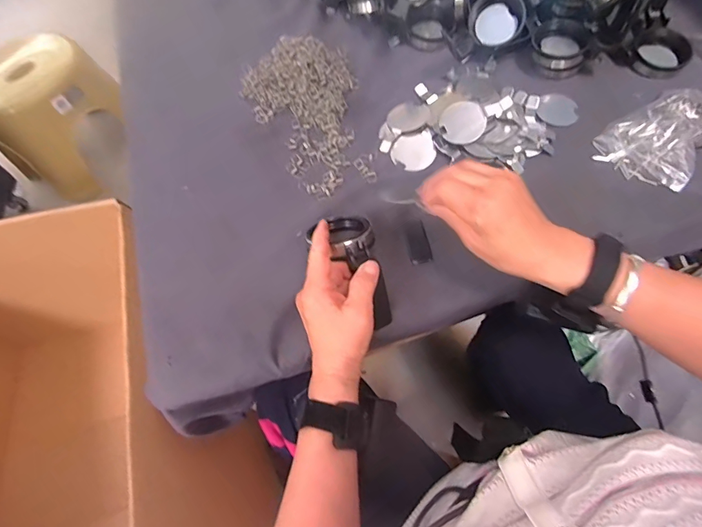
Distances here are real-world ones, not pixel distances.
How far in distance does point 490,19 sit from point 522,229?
0.397 metres

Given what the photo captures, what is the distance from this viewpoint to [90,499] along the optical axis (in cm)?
92.3

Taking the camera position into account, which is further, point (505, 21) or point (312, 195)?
point (505, 21)

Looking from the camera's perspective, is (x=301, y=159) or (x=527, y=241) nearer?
(x=527, y=241)

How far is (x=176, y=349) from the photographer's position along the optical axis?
427 millimetres

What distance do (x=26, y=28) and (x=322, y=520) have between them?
2.078m

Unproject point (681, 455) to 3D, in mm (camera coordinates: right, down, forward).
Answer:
(216, 126, 253)

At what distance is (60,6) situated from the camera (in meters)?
1.713

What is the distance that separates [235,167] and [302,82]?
5.39 inches

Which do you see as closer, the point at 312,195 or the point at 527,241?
the point at 527,241

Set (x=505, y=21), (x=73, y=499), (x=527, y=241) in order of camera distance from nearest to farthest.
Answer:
(x=527, y=241) → (x=505, y=21) → (x=73, y=499)

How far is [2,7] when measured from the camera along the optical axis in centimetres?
161.7

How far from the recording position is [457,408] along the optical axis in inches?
31.20

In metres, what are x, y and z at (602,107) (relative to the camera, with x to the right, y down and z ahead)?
(0.318, -0.196, 0.505)

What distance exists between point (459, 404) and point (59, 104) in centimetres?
113.0

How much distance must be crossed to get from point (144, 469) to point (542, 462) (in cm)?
44.0

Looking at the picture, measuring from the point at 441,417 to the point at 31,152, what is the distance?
1.170 meters

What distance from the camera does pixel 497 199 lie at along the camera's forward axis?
1.009ft

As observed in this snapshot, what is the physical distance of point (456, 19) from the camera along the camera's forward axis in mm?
578

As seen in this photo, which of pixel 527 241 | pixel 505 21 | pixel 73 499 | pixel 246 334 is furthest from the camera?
pixel 73 499

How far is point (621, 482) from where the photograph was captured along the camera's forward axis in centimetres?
24.0

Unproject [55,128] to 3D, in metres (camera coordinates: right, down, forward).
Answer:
(-0.739, -0.338, 1.090)

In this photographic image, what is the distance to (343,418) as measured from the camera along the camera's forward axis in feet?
1.101
